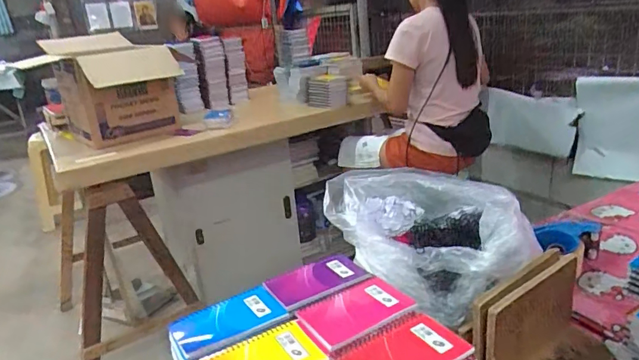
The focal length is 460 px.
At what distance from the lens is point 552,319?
2.077 feet

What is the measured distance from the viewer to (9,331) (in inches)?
77.09

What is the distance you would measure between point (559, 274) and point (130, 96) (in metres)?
1.293

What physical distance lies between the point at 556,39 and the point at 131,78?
1.544m

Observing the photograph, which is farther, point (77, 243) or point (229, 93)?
point (77, 243)

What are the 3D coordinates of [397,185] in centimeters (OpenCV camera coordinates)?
(12.4, 0.9, 73.3)

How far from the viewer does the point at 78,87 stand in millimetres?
1397

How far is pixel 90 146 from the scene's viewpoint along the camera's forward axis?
1.477 meters

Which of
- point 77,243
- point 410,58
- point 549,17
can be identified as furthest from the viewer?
point 77,243

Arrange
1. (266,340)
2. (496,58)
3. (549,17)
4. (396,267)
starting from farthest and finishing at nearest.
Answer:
(496,58) > (549,17) > (396,267) > (266,340)

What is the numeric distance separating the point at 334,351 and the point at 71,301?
1822mm

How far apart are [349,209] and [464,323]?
221 mm

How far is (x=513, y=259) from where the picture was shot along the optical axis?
61.3cm

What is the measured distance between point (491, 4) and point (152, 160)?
1.311 meters

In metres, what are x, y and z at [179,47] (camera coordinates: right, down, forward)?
(-0.513, -0.487, 1.686)

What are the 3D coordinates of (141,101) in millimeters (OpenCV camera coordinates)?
(-558, -246, 1440)

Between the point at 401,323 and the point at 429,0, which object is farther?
the point at 429,0

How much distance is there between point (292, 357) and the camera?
51.1cm

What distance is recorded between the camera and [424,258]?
629 mm

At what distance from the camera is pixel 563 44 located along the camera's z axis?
175.4cm

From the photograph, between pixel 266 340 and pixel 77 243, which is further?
pixel 77 243

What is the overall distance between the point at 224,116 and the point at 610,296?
1.205m

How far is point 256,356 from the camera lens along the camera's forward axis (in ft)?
1.708
